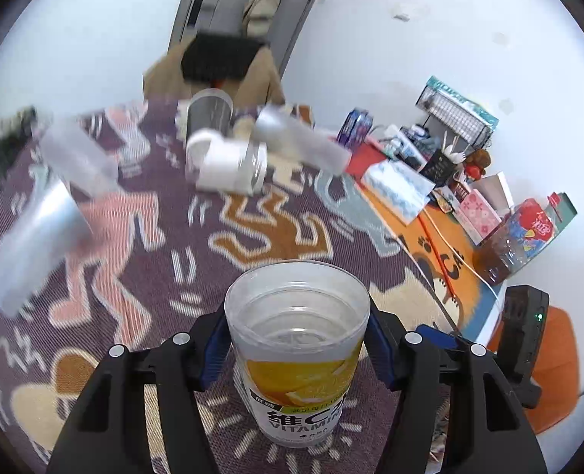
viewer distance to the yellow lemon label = 8 cm.
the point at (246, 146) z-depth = 29 cm.
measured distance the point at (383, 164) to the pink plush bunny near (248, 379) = No pink plush bunny in view.
